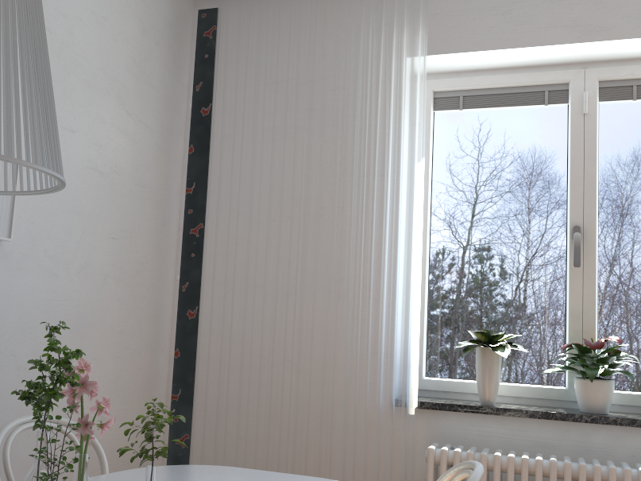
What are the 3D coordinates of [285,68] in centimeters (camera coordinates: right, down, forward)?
(-16, -80, 330)

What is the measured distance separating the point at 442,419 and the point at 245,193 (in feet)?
4.36

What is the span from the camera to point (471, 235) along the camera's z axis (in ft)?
10.7

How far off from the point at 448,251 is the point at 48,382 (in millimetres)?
1812

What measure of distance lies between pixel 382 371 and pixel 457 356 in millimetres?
437

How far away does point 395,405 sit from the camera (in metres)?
2.92

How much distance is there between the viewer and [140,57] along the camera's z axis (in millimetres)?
3106

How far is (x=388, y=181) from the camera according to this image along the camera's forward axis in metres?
3.08

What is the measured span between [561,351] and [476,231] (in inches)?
25.2

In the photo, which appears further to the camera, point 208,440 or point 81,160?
point 208,440

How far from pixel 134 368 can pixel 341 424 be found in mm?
936

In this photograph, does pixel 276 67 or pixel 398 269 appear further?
pixel 276 67

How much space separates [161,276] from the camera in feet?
10.8

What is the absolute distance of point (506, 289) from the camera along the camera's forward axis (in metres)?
3.18

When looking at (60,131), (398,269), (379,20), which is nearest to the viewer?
(60,131)

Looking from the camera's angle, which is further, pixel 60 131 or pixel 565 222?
pixel 565 222

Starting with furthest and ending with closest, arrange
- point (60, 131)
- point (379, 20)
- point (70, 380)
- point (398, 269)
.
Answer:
point (379, 20), point (398, 269), point (60, 131), point (70, 380)

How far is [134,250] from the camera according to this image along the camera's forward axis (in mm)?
3065

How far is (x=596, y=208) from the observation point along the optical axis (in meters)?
3.08

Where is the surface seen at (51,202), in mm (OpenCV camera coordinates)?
(-982, -139, 2538)

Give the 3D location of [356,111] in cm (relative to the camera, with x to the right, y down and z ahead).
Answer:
(16, -57, 317)

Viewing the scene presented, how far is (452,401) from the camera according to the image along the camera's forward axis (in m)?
3.03

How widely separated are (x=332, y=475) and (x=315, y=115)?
157 centimetres
